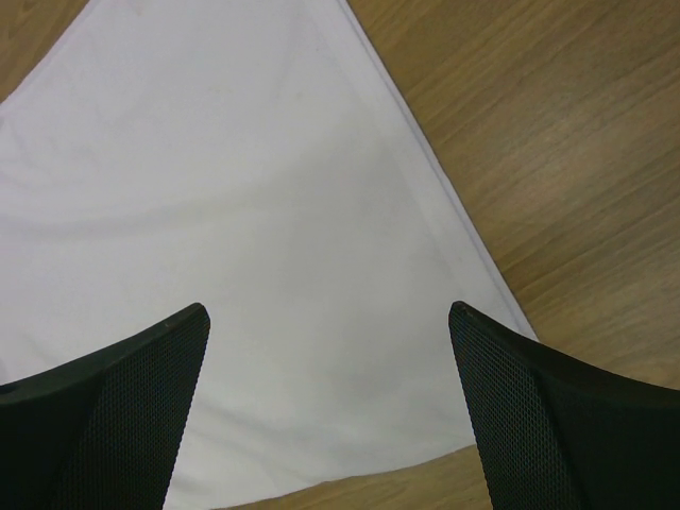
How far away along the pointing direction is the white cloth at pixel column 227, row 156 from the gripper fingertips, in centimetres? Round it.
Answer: approximately 17 centimetres
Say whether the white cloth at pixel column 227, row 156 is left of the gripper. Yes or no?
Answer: yes
